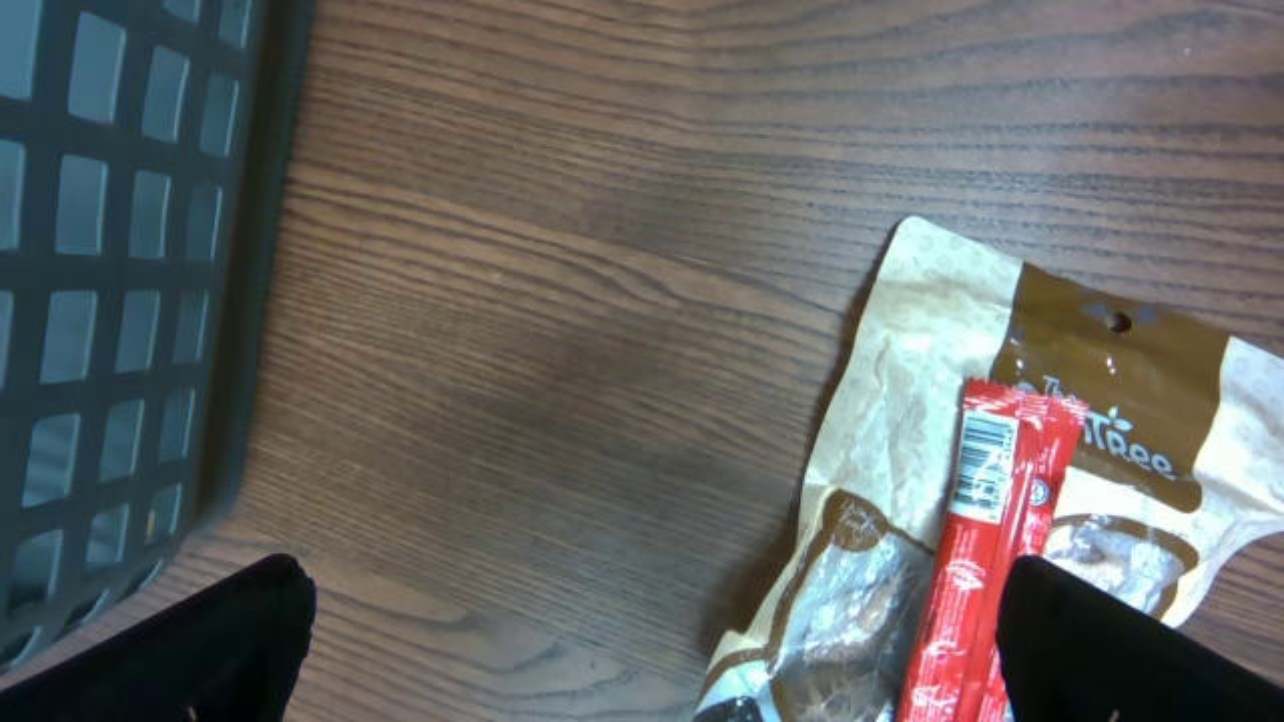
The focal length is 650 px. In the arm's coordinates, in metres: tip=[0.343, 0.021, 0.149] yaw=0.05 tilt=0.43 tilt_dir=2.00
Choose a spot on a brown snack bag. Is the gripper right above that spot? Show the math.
Brown snack bag: pixel (1170, 500)
Spot straight below the gripper: (709, 428)
Error right in the picture ≈ 0.147 m
Error up in the picture ≈ -0.014 m
Picture right, in the arm's axes = (cos(yaw), sin(yaw)) = (cos(0.05), sin(0.05)) = (0.999, 0.050)
Picture up, in the arm's axes = (-sin(yaw), cos(yaw)) = (-0.050, 0.999)
Move = error right × picture right + error up × picture up = 0.147 × (0.999, 0.050) + (-0.014) × (-0.050, 0.999) = (0.148, -0.007) m
Goal = tip + move = (0.343, 0.021) + (0.148, -0.007) = (0.491, 0.014) m
Distance to move = √(0.148² + (-0.007)²) = 0.148 m
Lined up (within 0.02 m)? 0.148 ≥ 0.02, so no
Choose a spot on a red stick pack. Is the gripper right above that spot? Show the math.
Red stick pack: pixel (1018, 438)
Spot straight below the gripper: (709, 428)
Error right in the picture ≈ 0.096 m
Error up in the picture ≈ 0.006 m
Picture right, in the arm's axes = (cos(yaw), sin(yaw)) = (cos(0.05), sin(0.05)) = (0.999, 0.050)
Picture up, in the arm's axes = (-sin(yaw), cos(yaw)) = (-0.050, 0.999)
Move = error right × picture right + error up × picture up = 0.096 × (0.999, 0.050) + 0.006 × (-0.050, 0.999) = (0.096, 0.011) m
Goal = tip + move = (0.343, 0.021) + (0.096, 0.011) = (0.439, 0.032) m
Distance to move = √(0.096² + 0.011²) = 0.097 m
Lined up (within 0.02 m)? 0.097 ≥ 0.02, so no
